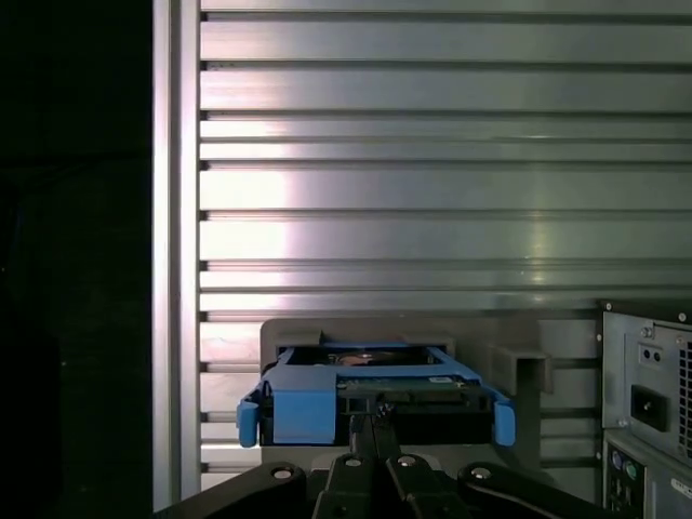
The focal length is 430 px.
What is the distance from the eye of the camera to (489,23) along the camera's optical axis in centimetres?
33.9

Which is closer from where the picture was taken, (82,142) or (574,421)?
(574,421)

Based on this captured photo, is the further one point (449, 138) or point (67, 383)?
point (67, 383)

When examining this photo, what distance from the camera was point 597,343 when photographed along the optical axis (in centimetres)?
33.9

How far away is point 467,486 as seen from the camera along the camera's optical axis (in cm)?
10.4

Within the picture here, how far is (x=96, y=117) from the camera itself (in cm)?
112.7

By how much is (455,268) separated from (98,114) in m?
1.158

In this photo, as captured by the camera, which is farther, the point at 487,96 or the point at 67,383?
the point at 67,383

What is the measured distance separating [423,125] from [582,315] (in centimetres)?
19.8

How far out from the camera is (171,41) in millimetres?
337

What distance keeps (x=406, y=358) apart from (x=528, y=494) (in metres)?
0.180

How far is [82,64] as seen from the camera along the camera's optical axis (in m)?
1.132

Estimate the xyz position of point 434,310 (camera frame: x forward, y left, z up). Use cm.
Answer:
(33.8, -6.9, -3.7)

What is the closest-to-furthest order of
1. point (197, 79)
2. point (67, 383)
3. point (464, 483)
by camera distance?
point (464, 483) < point (197, 79) < point (67, 383)

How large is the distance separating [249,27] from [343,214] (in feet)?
0.546

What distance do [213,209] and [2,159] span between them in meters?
1.132

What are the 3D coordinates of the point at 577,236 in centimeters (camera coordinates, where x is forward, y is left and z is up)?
(34.1, -18.6, 2.3)

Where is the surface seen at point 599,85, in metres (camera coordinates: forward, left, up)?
(0.341, -0.204, 0.144)

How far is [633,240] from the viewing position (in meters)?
0.342

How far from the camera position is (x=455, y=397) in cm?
18.6

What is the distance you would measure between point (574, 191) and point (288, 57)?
0.828ft

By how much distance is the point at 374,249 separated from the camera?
338 millimetres

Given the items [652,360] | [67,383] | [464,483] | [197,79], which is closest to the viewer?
[464,483]
